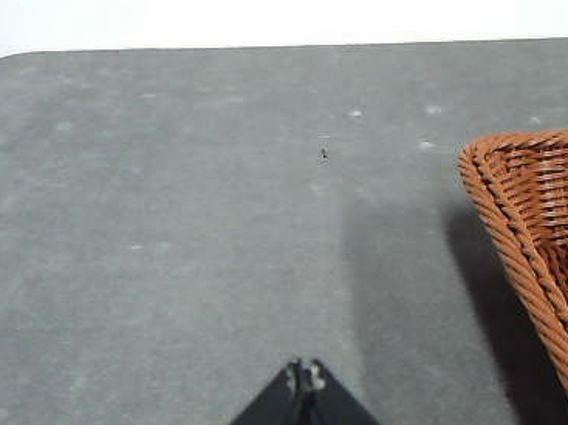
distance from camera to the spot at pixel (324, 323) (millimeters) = 344
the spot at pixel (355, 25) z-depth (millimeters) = 746
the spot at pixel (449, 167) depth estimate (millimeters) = 492
